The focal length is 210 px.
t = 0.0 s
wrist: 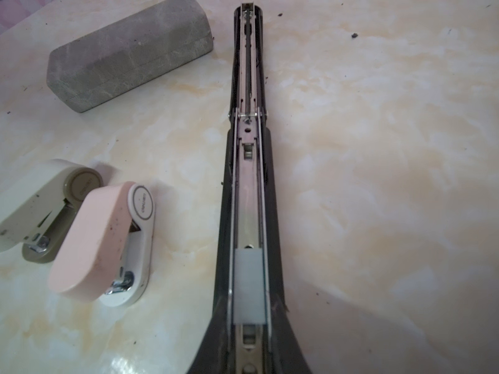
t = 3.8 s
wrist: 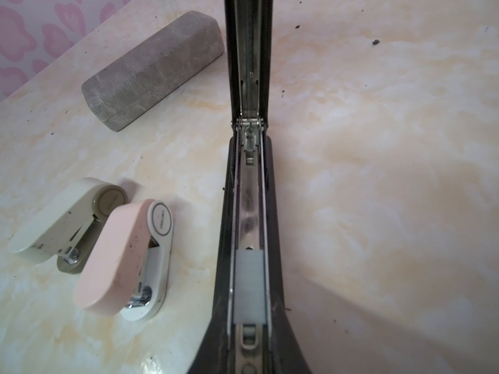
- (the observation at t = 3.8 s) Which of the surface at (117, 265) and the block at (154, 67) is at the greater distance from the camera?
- The block at (154, 67)
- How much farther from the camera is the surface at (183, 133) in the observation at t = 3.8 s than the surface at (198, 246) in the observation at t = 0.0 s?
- 7.2 cm
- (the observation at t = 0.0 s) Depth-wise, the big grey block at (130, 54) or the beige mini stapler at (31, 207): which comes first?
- The beige mini stapler
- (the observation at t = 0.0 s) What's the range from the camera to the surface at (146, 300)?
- 11.9 cm
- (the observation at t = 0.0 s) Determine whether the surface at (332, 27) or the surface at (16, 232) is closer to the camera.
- The surface at (16, 232)
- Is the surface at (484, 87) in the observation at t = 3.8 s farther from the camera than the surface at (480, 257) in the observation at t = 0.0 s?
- Yes
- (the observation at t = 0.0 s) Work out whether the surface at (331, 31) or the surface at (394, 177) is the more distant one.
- The surface at (331, 31)
